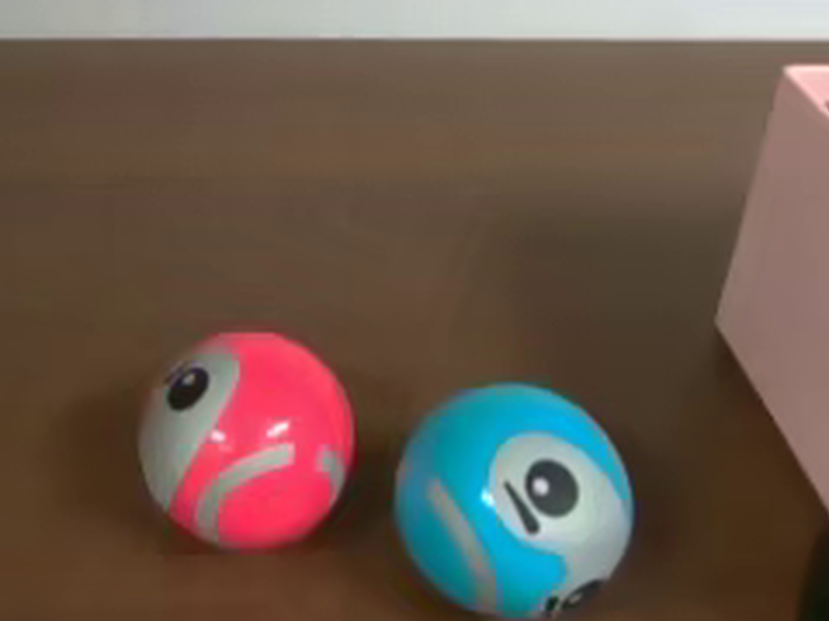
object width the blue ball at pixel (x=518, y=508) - 57 mm.
